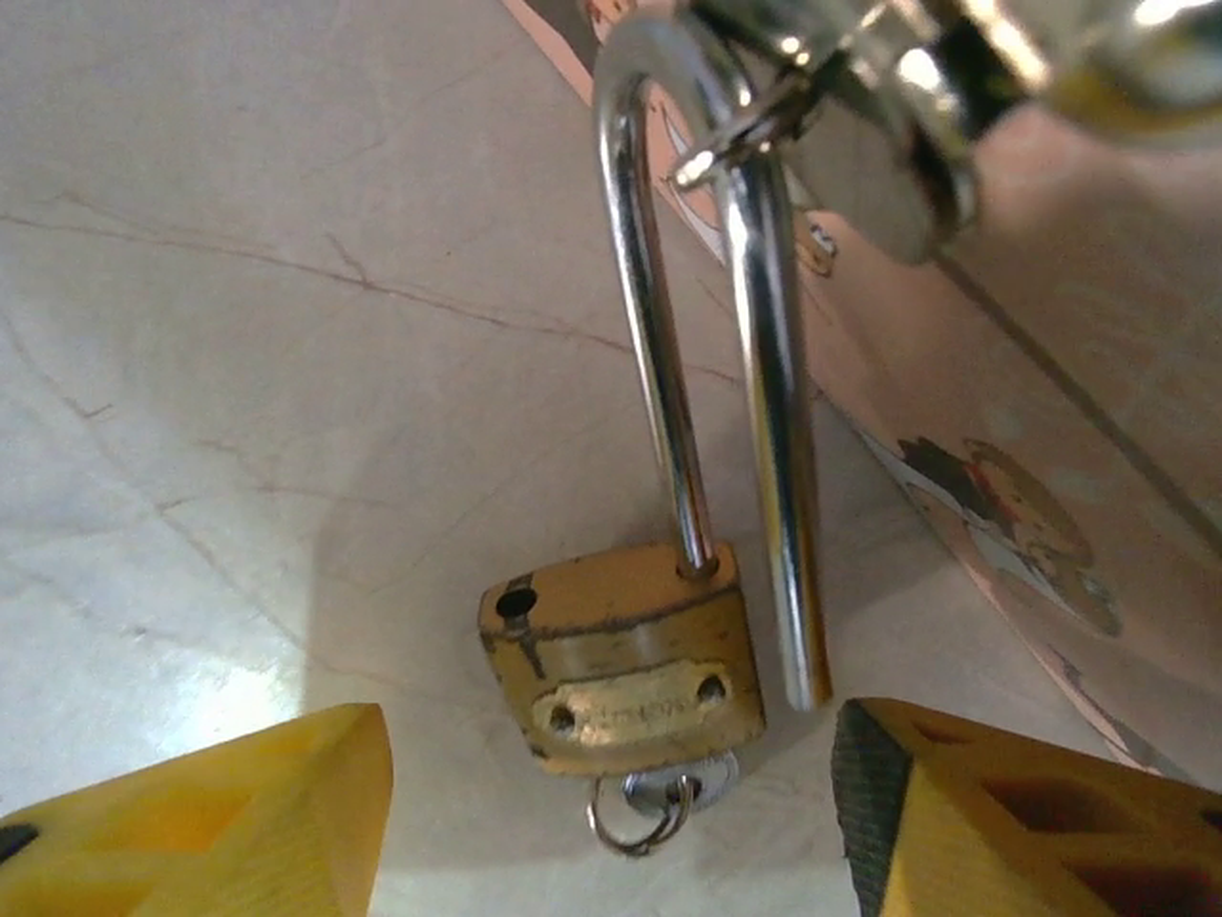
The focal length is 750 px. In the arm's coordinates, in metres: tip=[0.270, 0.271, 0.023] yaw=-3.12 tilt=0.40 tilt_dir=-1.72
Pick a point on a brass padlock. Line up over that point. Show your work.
Brass padlock: pixel (621, 658)
Going straight down, the gripper lands at: (614, 744)
Offset right in the image: about 0.000 m
Offset up in the image: about 0.015 m
Image right, in the arm's axes = (cos(yaw), sin(yaw)) = (cos(-3.12), sin(-3.12)) = (-1.000, -0.022)
Image up, in the arm's axes = (-sin(yaw), cos(yaw)) = (0.022, -1.000)
Move = offset right * image right + offset up * image up = 0.000 * (-1.000, -0.022) + 0.015 * (0.022, -1.000) = (0.000, -0.015) m
Goal = tip + move = (0.270, 0.271) + (0.000, -0.015) = (0.270, 0.256) m
Length of the move = sqrt(0.000^2 + (-0.015)^2) = 0.015 m
Lined up before moving (within 0.02 m)? 0.015 < 0.02, so yes
